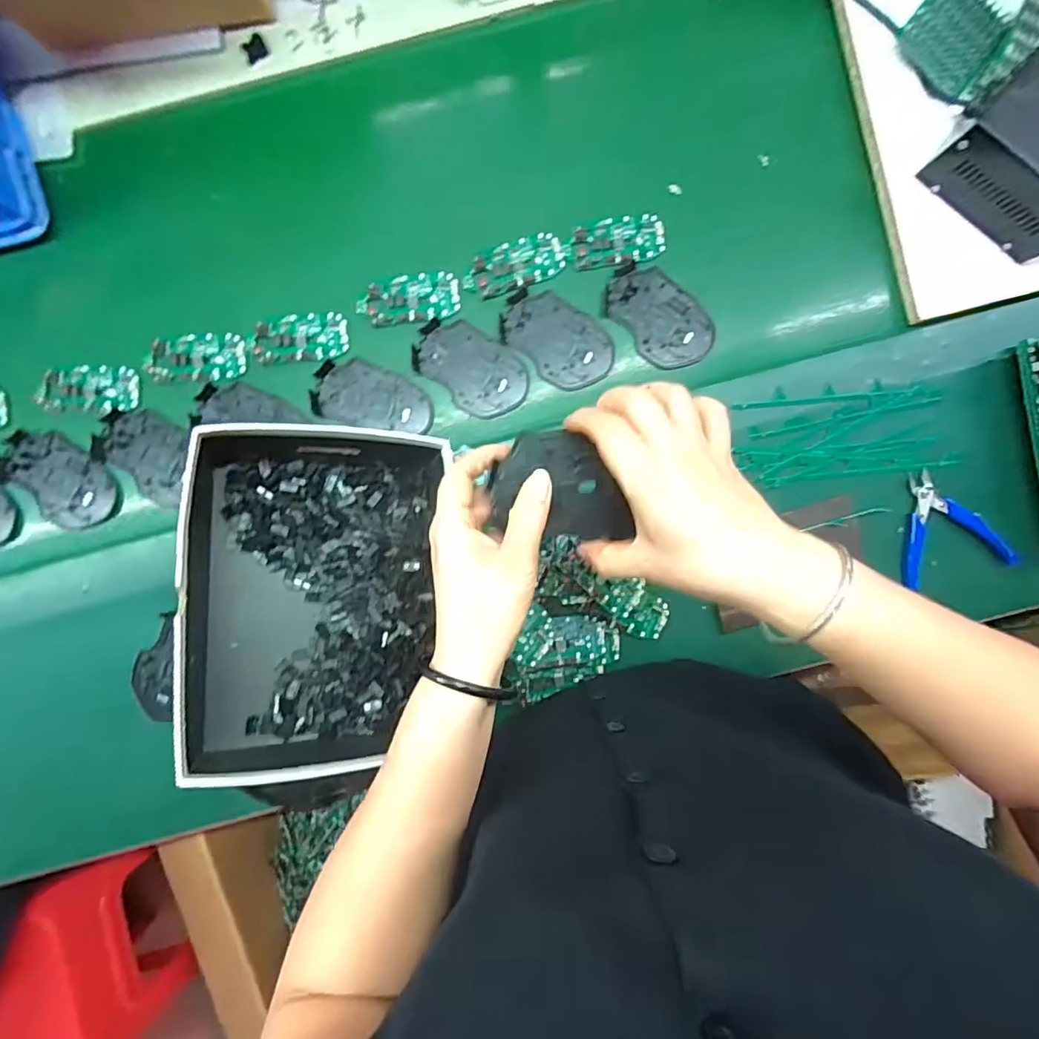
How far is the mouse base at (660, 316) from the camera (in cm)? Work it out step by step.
Opposite edges: (617, 268), (697, 362)
Physical size: about 12.1 cm
Size in the image = sqrt((697 - 617)^2 + (362 - 268)^2) = 123 px
Focal length: about 540 px
Distance = focal length * physical size / size in the image = 540 * 12.1 / 123 = 53.1 cm
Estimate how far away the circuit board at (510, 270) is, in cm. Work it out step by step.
Opposite edges: (465, 284), (564, 247)
Physical size: about 10.5 cm
Size in the image = sqrt((564 - 465)^2 + (284 - 247)^2) = 106 px
Distance = focal length * physical size / size in the image = 540 * 10.5 / 106 = 53.5 cm
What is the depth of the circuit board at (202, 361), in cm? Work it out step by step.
Opposite edges: (144, 364), (248, 364)
Physical size: about 10.3 cm
Size in the image = 248 - 144 = 104 px
Distance = focal length * physical size / size in the image = 540 * 10.3 / 104 = 53.5 cm
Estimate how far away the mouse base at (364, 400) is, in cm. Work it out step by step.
Opposite edges: (310, 391), (433, 407)
Physical size: about 12.4 cm
Size in the image = sqrt((433 - 310)^2 + (407 - 391)^2) = 124 px
Distance = focal length * physical size / size in the image = 540 * 12.4 / 124 = 54.0 cm
